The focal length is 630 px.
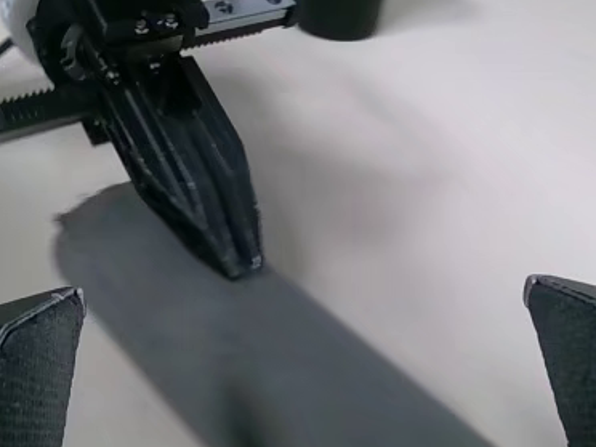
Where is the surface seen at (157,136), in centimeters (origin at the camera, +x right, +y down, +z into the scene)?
(-4.4, -2.7, 19.8)

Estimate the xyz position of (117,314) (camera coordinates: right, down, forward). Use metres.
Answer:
(-0.061, 0.031, 0.209)

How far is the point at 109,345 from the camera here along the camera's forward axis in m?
0.200

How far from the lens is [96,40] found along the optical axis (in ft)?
0.627

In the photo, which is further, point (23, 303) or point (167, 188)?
point (167, 188)

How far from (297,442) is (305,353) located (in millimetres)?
33

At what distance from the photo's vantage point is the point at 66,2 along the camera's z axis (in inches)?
7.89

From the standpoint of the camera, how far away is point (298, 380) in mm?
198

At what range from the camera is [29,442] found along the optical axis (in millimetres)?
73

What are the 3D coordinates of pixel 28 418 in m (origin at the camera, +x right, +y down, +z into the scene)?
(-0.033, 0.024, 0.073)

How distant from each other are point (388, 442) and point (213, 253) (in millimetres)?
78

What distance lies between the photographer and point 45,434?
0.080 m

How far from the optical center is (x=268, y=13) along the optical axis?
9.12 inches

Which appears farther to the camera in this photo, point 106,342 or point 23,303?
point 106,342

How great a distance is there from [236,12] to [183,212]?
0.249ft

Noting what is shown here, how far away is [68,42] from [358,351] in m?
0.141

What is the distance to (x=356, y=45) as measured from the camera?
43.5 centimetres

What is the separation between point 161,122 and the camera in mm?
200

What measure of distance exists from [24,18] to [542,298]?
19.5 cm

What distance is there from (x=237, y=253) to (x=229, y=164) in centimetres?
2.9
